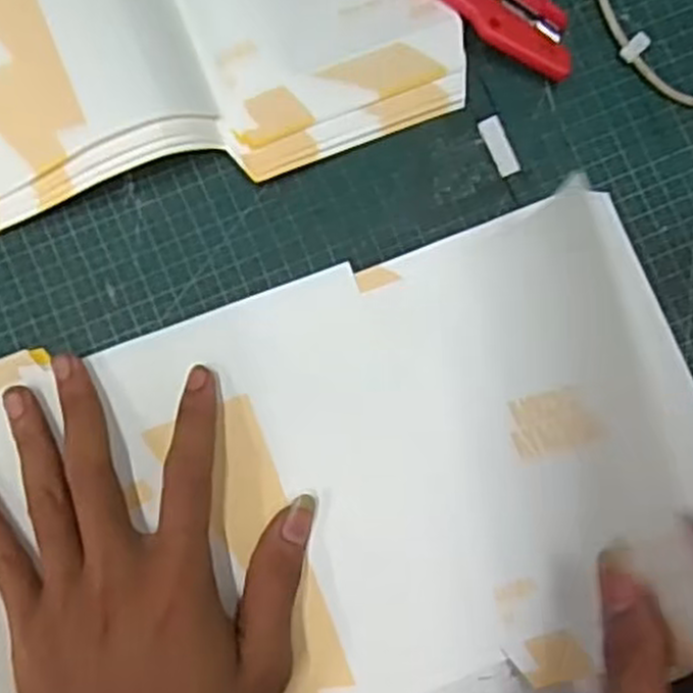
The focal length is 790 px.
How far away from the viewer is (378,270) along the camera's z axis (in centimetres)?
34.5

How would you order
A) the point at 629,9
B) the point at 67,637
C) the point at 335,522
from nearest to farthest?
the point at 67,637 → the point at 335,522 → the point at 629,9

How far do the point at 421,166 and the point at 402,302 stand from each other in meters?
0.064

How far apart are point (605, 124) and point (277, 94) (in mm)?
149

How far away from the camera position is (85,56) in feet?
1.086

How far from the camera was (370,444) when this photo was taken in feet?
1.102

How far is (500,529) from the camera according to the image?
12.87 inches

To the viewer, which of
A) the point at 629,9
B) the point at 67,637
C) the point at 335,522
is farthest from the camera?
the point at 629,9

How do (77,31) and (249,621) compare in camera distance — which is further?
(77,31)

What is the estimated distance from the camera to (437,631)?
12.89 inches

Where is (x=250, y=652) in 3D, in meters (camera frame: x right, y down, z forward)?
(-0.036, 0.115, 0.294)

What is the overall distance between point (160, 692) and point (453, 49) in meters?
0.289

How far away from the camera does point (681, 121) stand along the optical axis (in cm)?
36.6

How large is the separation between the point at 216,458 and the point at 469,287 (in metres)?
0.130

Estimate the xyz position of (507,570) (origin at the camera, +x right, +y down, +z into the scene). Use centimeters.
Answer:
(6.6, 9.2, 32.4)

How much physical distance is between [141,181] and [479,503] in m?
0.202

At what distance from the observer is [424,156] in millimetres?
360

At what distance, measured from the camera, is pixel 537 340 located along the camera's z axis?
334 mm

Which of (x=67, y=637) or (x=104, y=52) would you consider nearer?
(x=67, y=637)

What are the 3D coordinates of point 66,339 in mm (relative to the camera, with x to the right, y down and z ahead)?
(-119, -3, 339)

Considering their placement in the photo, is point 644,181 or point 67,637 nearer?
point 67,637

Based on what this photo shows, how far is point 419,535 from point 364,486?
3.1 centimetres

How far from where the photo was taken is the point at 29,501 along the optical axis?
1.018 feet
